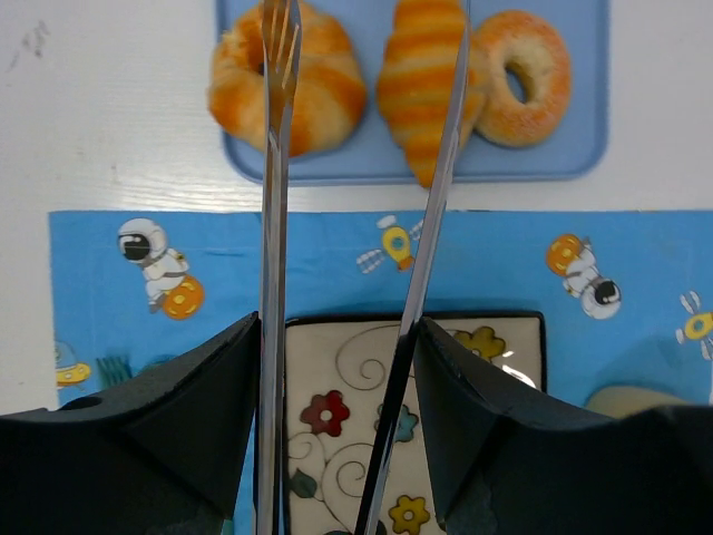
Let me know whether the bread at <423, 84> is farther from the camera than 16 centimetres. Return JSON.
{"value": true}

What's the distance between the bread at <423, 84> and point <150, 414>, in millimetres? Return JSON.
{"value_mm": 270}

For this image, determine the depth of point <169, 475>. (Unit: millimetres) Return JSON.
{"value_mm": 76}

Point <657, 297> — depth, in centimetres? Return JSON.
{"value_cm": 37.9}

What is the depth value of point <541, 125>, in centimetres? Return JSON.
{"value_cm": 32.3}

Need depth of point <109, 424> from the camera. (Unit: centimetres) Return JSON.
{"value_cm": 5.8}

